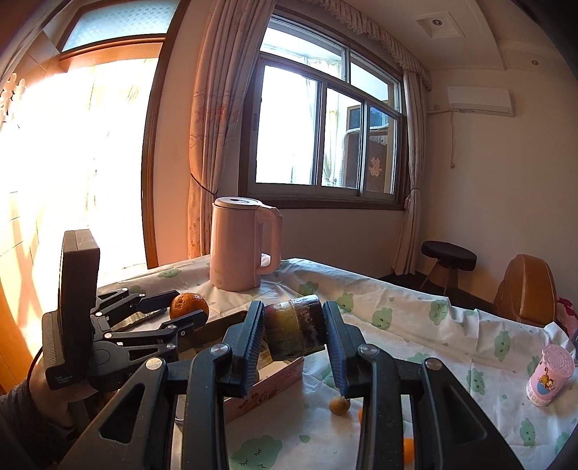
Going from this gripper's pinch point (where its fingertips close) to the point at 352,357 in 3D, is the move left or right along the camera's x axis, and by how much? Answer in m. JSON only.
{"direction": "right", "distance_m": 0.022}

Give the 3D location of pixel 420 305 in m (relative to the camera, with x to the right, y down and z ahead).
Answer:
(0.271, 0.118, 0.401)

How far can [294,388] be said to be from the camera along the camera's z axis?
0.27m

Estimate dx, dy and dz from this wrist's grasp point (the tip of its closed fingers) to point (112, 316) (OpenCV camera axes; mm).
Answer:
(-180, 31, 30)

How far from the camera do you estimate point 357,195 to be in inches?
74.08

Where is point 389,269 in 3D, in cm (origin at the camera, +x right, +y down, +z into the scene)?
(111.0, 23.2, 233.8)

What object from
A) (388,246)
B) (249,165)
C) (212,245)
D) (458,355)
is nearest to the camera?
(458,355)

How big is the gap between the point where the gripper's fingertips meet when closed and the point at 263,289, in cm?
43.2

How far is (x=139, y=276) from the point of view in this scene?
0.47 meters

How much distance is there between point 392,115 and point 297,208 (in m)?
1.56

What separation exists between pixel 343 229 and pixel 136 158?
5.074 feet

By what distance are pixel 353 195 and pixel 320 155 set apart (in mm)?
522

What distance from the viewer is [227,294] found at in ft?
1.69

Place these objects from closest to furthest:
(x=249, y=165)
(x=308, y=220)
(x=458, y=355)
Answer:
(x=458, y=355) → (x=249, y=165) → (x=308, y=220)

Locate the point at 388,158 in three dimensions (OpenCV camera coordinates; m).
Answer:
(1.033, -0.961, 2.067)

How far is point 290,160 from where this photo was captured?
146.6 centimetres

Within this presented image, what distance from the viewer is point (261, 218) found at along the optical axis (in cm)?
50.3

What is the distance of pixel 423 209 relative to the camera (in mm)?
2250

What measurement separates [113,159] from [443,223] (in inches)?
115.49

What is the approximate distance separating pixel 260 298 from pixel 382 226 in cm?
184.8

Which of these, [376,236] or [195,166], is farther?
[376,236]

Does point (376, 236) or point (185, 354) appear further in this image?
point (376, 236)

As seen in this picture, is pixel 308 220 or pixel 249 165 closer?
pixel 249 165

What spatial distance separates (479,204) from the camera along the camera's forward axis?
5.489 feet

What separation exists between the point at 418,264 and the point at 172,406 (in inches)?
106.44

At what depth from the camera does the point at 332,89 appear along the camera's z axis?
1441mm

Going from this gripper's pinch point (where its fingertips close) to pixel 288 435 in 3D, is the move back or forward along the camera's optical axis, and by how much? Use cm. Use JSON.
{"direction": "forward", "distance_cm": 6.5}
